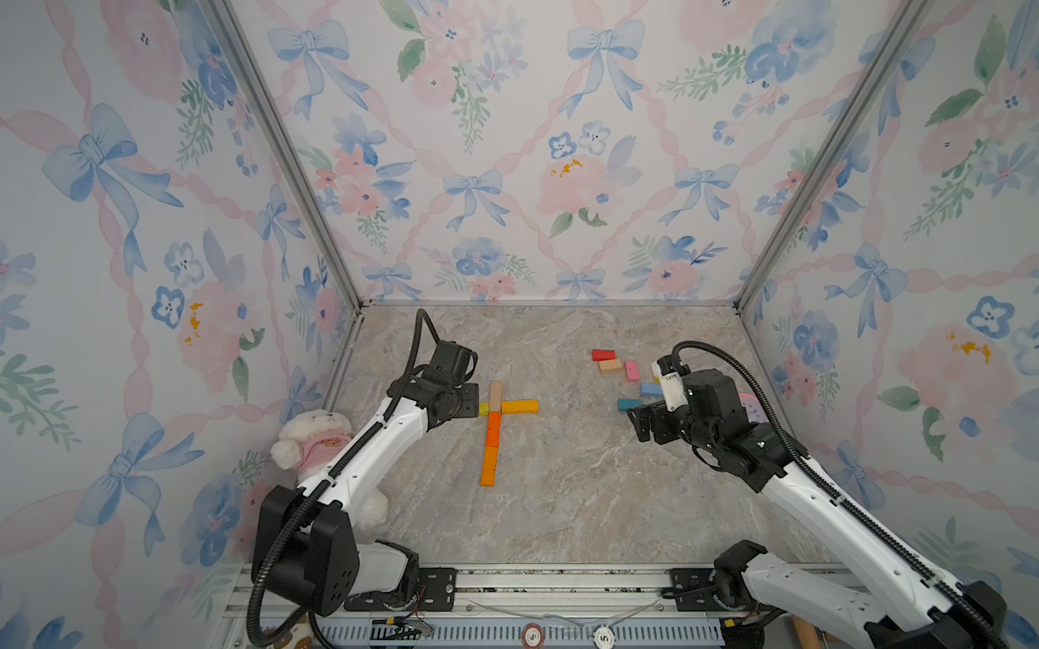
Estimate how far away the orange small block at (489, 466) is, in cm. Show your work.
Edges: (489, 445), (489, 486)
True size: about 8.8 cm
Size in the image = 486 - 445 = 41 px
Focal length: about 400 px
Depth = focal length * true size / size in the image = 400 * 8.8 / 41 = 85.9 cm
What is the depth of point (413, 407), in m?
0.559
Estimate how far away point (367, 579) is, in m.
0.554
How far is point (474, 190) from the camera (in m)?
0.987
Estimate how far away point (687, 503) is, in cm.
86.4
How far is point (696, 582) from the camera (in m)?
0.760
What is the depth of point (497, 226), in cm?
106.4
